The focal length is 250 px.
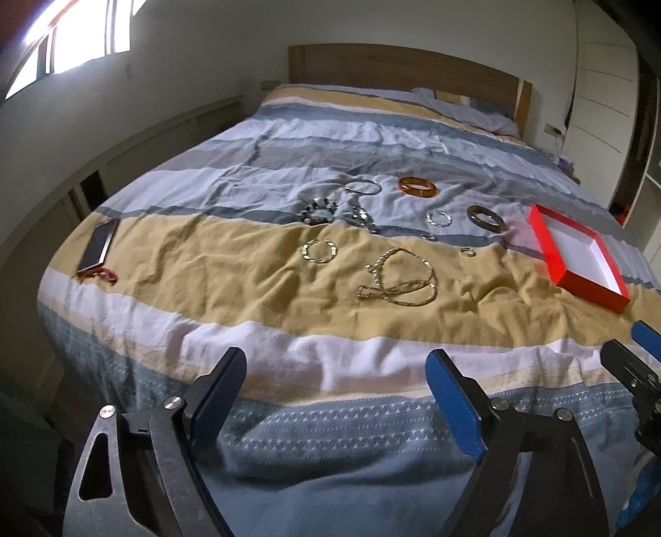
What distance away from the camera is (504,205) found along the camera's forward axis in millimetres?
434

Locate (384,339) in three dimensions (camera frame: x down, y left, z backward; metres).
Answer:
(0.052, -0.043, -0.220)

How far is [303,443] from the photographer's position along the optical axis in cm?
16.3

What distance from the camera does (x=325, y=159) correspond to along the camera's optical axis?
1.727 ft

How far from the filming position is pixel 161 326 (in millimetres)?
227

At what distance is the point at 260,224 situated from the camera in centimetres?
34.9

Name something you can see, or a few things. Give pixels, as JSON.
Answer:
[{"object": "phone", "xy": [98, 247]}]

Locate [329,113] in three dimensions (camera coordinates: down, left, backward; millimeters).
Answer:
(-786, 32, -1011)

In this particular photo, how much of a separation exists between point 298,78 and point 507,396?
2.121m

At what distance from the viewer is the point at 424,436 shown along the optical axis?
0.150 meters

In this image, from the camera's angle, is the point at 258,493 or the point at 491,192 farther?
the point at 491,192

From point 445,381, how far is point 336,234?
263mm

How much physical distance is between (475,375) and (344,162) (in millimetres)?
493

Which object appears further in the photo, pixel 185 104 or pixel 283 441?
pixel 185 104

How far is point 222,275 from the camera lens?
28.6cm

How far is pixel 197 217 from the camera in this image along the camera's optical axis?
1.169 ft

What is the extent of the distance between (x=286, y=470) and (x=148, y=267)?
0.308 metres
